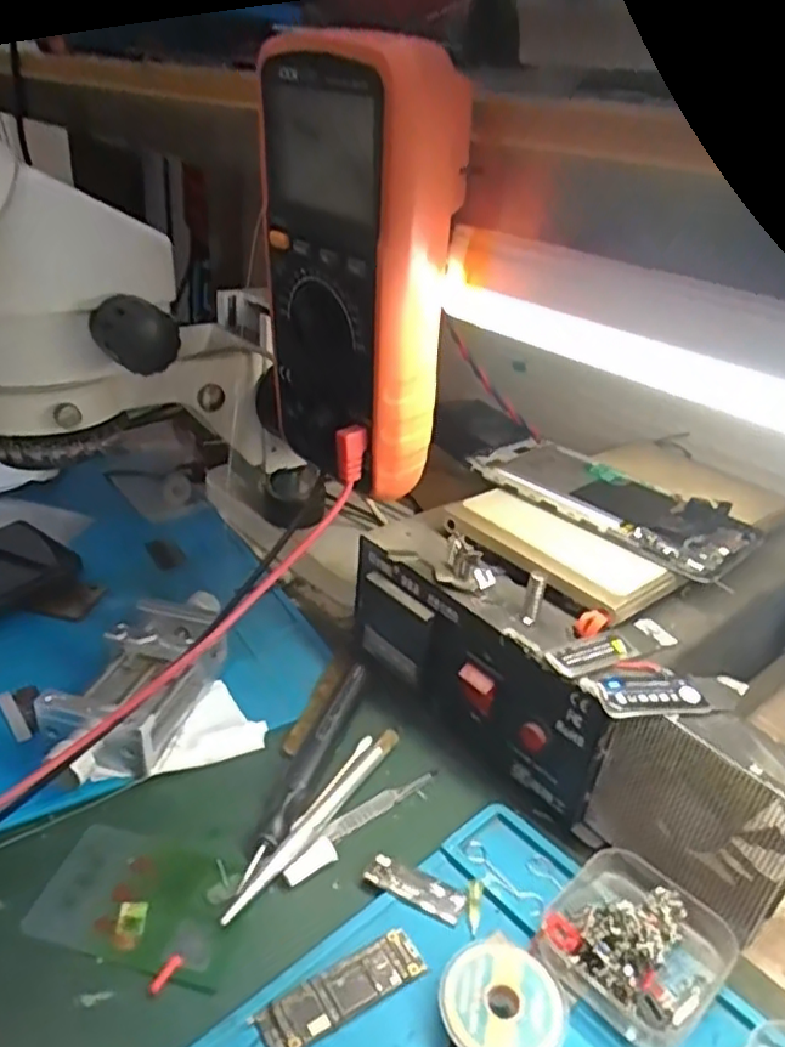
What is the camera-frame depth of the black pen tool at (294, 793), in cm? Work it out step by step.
Edge pixels: (360, 663), (240, 893)
Real size across the line of sight ≈ 12.6 cm
Size in pixels = √((360 - 240)² + (893 - 663)²) = 259 px
Focal length ≈ 760 px
Depth = focal length × real size / size in pixels = 760 × 12.6 / 259 = 37.0 cm
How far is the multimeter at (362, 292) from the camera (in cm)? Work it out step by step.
Edge pixels: (362, 29), (362, 489)
Real size across the line of sight ≈ 19.3 cm
Size in pixels = 489 - 29 = 460 px
Depth = focal length × real size / size in pixels = 760 × 19.3 / 460 = 31.9 cm
